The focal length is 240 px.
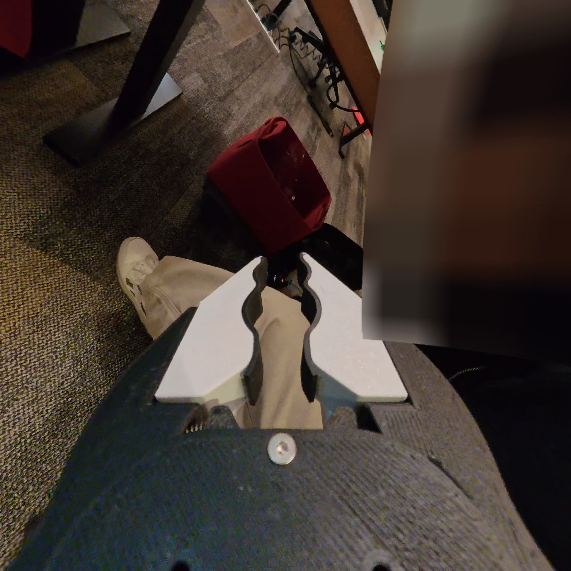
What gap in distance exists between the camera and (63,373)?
50.2 centimetres

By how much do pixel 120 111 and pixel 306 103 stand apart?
5.345ft

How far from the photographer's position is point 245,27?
1460mm

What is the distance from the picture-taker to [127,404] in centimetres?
6.2

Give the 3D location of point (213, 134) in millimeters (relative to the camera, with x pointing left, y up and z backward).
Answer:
(305, 640, -1016)

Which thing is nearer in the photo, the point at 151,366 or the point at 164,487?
the point at 164,487

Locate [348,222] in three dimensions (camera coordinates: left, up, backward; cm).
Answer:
(-51.7, 51.7, -195.1)

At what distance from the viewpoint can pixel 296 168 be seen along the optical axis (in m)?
1.09

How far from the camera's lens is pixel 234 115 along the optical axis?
1.15 meters

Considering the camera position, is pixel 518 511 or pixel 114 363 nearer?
pixel 518 511

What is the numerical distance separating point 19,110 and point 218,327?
2.816 feet

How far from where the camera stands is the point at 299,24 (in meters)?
2.25

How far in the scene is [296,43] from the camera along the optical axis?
6.701 ft

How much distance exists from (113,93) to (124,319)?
695 millimetres

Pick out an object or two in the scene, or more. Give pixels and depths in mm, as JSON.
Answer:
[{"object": "black table leg", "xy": [148, 68], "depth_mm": 632}, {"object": "brown carpet", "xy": [62, 247], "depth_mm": 550}, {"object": "white shoe", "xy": [136, 268], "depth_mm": 610}, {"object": "dark red bin", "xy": [266, 182], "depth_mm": 831}]

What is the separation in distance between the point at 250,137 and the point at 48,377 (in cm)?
86.9

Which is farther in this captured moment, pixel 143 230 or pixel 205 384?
pixel 143 230

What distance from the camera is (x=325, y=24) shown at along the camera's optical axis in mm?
255
